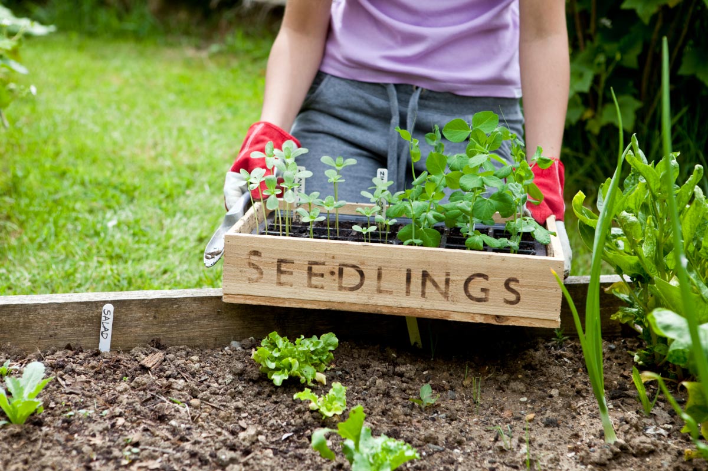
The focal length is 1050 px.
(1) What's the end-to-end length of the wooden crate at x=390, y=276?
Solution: 383 millimetres
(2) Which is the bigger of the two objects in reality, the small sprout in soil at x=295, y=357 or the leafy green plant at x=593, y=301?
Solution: The leafy green plant
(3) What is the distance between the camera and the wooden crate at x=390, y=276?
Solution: 1200 millimetres
